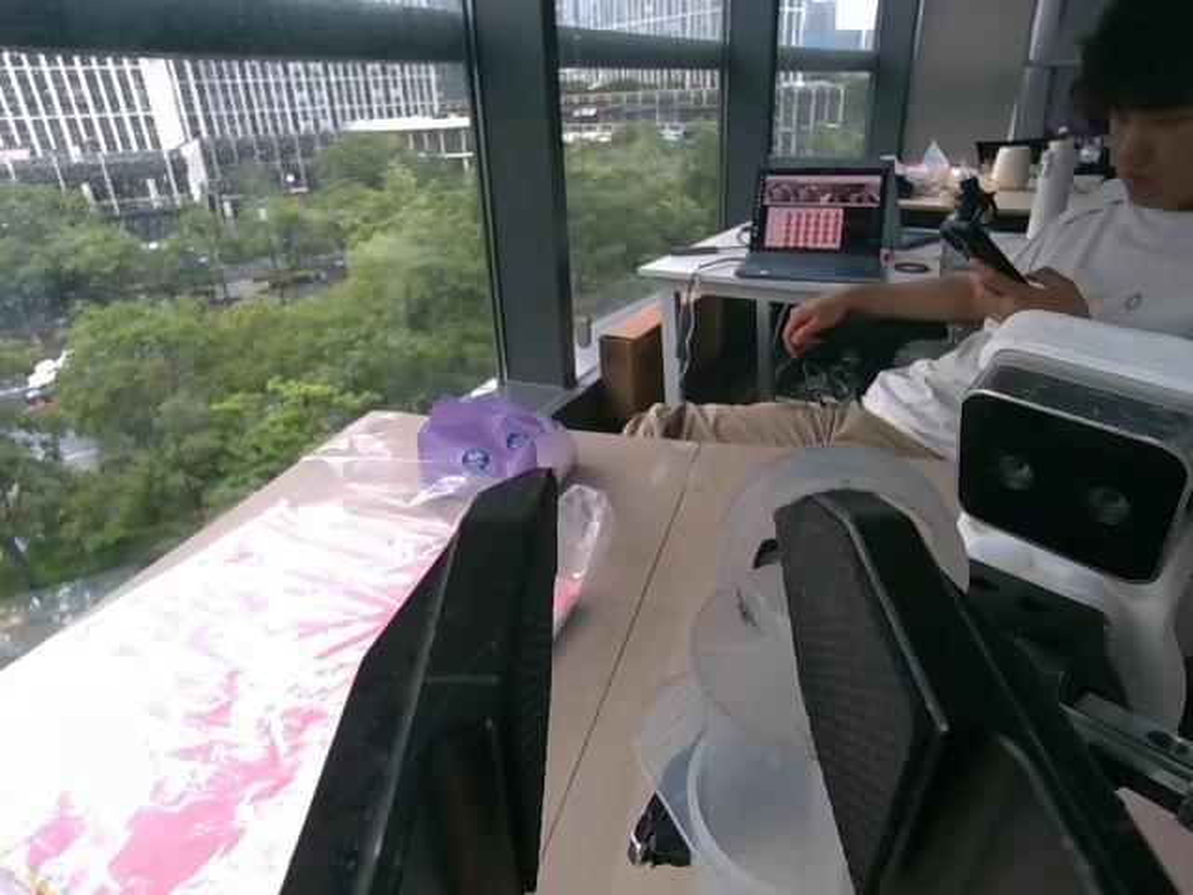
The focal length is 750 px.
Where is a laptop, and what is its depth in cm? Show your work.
Location: (815, 222)
Endpoints: (753, 218), (885, 225)
Size in pixels = √((885 − 753)² + (225 − 218)²) = 132 px
Real size ≈ 26.4 cm
Distance from the camera = focal length × real size / size in pixels = 750 × 26.4 / 132 = 150.0 cm
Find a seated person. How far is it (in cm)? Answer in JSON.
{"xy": [1044, 241], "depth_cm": 100.0}
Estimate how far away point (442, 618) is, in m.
0.07
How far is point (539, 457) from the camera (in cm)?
62.7
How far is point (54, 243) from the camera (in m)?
0.93
